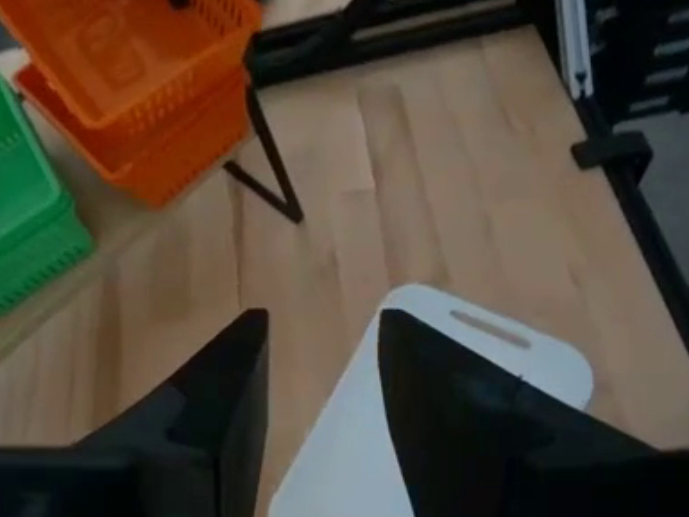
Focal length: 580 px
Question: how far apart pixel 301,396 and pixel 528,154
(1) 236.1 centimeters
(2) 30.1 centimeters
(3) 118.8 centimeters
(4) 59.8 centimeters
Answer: 2

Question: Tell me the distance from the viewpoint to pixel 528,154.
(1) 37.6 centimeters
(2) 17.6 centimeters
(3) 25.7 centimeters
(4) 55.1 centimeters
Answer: 4

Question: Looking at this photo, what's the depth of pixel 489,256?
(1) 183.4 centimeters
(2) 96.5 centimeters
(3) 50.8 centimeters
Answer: 3

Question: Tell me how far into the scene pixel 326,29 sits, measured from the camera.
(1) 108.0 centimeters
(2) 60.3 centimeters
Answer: 2

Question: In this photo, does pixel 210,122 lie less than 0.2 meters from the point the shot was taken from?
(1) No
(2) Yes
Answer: 1

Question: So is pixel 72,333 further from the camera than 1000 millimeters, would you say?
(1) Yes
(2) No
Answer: 2

